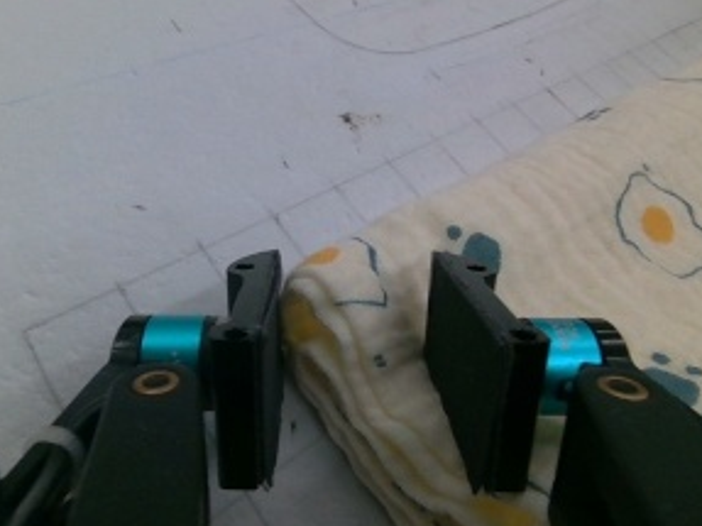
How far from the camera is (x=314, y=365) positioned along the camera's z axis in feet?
0.297

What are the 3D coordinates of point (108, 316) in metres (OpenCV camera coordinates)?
(-0.048, 0.011, 0.102)

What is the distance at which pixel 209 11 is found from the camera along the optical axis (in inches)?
6.25

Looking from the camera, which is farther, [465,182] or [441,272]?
[465,182]

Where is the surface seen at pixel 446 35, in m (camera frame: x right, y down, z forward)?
(0.033, -0.079, 0.190)

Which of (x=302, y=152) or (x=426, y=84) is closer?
(x=302, y=152)

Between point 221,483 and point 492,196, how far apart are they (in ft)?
0.295

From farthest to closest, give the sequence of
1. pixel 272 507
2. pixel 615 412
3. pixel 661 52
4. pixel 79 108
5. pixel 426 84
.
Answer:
pixel 661 52 → pixel 426 84 → pixel 79 108 → pixel 272 507 → pixel 615 412

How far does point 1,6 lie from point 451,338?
5.70 inches

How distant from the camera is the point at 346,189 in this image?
0.456 ft

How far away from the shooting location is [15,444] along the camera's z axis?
8.6 centimetres

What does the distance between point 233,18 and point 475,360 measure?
13.3 cm

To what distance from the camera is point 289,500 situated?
96 mm

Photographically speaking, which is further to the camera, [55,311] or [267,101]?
[267,101]

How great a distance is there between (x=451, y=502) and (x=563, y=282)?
0.056 meters

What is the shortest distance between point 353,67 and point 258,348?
0.121 m

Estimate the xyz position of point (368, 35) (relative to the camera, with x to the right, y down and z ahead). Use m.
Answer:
(0.005, -0.075, 0.177)

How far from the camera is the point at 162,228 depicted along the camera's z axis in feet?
0.381

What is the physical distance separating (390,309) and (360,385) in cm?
1.7

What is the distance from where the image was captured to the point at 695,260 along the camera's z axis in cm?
13.7

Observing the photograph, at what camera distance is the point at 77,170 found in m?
0.117

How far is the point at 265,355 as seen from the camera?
0.235 ft

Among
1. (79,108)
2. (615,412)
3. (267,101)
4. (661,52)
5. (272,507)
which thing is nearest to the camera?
(615,412)
